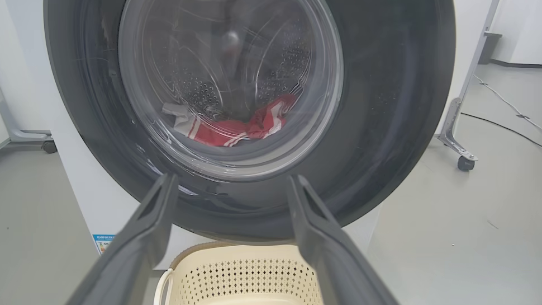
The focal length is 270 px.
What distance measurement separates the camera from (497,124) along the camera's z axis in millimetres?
1581

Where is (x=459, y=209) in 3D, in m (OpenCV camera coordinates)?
(0.595, 0.181, 0.923)

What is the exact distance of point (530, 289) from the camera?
682mm

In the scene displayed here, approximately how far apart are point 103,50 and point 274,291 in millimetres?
499

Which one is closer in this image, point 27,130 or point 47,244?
point 47,244

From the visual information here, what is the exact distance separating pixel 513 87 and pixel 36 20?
286.5 centimetres

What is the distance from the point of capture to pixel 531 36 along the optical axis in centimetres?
250.1

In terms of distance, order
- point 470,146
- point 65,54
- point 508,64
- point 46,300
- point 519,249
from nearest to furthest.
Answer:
point 65,54 → point 46,300 → point 519,249 → point 470,146 → point 508,64

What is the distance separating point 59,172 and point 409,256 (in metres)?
1.059

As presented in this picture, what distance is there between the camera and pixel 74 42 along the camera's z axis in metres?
0.305

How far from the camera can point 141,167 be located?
37.0 cm

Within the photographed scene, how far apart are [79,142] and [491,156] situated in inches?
60.43

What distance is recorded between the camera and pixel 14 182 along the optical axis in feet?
2.387

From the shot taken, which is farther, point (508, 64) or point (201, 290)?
point (508, 64)

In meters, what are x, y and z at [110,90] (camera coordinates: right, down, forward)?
(-0.217, -0.084, 0.345)

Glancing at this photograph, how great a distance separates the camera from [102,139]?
1.132ft

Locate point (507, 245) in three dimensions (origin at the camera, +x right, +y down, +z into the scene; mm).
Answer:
(656, 259, 809)

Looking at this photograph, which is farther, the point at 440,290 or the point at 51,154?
the point at 51,154

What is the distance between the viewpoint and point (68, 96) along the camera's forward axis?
0.328 metres

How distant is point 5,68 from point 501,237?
1665mm

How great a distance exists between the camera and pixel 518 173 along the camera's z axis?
3.883ft

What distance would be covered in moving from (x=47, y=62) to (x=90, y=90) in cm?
6.9

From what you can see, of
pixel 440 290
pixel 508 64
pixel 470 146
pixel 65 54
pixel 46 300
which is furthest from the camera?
pixel 508 64
